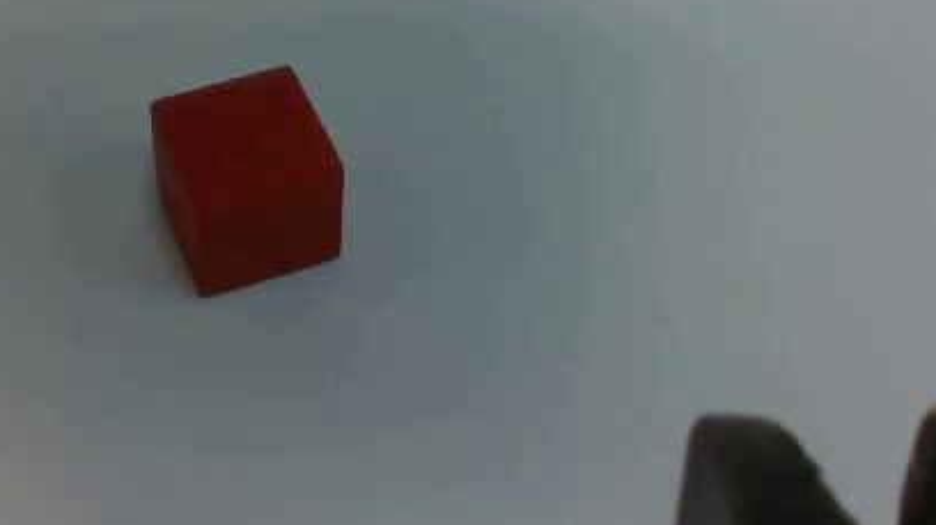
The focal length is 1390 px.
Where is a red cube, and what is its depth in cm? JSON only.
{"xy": [246, 175], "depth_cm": 43.2}
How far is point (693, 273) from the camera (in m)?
0.469
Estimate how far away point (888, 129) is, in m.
0.512
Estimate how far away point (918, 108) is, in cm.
51.9
